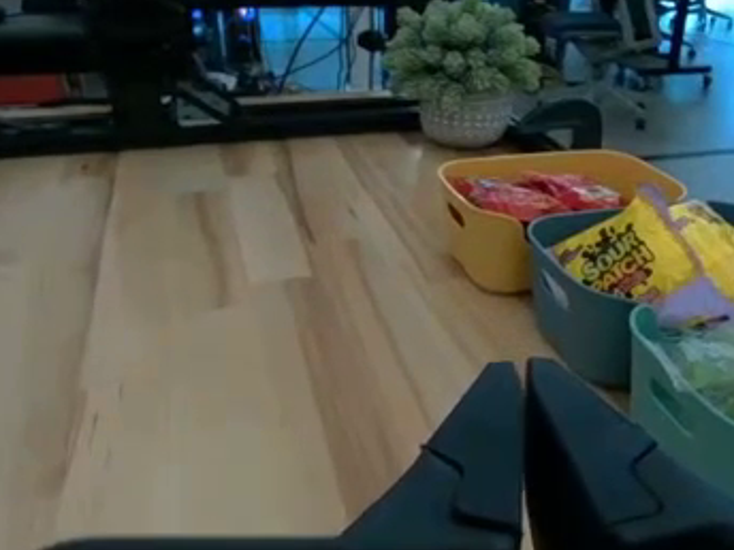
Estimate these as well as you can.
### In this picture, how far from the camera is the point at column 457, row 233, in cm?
45.2cm

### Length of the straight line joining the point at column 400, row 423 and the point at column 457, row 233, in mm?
162mm

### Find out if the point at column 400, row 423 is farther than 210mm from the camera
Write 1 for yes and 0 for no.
1

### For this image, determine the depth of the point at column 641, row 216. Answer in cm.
35.5cm

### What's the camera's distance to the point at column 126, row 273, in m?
0.475m

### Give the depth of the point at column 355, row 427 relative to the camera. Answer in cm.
33.1cm

